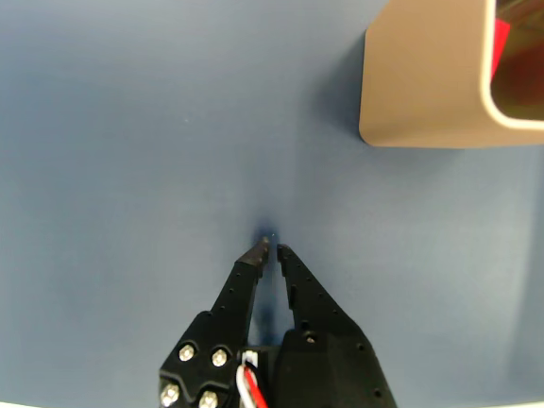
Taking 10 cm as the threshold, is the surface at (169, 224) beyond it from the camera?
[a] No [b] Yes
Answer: [b]
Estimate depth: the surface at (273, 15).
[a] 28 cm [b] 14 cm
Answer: [b]
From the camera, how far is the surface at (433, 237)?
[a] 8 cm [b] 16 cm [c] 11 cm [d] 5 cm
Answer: [b]
